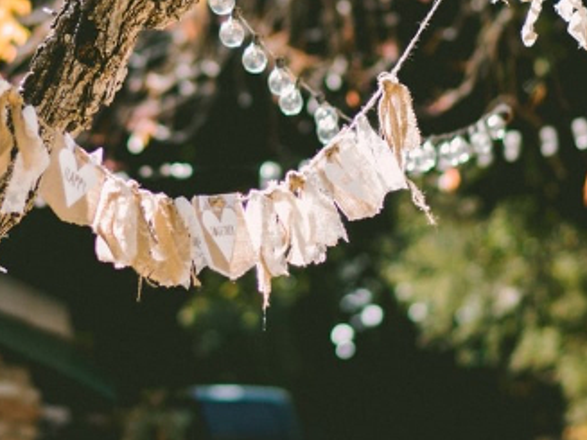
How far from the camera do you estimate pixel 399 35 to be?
45.1 ft

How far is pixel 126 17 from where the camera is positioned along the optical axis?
421 centimetres

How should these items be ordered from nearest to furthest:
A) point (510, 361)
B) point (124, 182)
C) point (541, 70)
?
point (124, 182)
point (541, 70)
point (510, 361)

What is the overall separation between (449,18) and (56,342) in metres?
3.86

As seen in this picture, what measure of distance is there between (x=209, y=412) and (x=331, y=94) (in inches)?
257

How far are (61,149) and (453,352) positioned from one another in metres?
23.7

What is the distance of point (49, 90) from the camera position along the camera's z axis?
419 cm

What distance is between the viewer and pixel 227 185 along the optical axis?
17.2m

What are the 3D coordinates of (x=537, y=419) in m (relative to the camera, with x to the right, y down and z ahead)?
(3.33, 2.72, 27.18)

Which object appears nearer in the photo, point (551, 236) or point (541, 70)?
point (541, 70)

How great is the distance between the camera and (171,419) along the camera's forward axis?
57.2 feet

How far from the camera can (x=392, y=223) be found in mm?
23779

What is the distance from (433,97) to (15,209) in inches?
485

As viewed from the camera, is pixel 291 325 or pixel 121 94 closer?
pixel 121 94

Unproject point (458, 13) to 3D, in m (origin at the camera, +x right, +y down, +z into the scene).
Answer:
(1.21, -1.51, 14.61)

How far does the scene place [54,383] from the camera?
15708 mm

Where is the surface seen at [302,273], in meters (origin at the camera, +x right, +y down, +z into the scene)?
(0.09, 0.58, 21.45)

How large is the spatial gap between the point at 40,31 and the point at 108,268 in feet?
19.8

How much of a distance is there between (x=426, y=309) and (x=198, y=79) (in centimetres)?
896

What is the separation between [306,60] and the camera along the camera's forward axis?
11.9m

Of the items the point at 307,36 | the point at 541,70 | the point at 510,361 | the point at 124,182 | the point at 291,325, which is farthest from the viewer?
the point at 291,325

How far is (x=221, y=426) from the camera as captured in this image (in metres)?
20.7

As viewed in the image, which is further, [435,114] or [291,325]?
[291,325]
